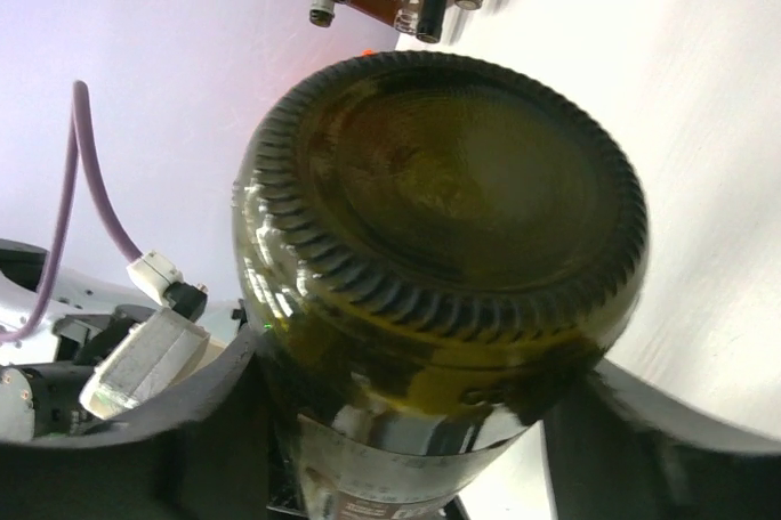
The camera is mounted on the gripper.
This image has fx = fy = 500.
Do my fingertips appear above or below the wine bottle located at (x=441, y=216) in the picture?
below
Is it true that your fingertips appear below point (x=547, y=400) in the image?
no
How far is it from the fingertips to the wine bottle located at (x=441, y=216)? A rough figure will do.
7 centimetres
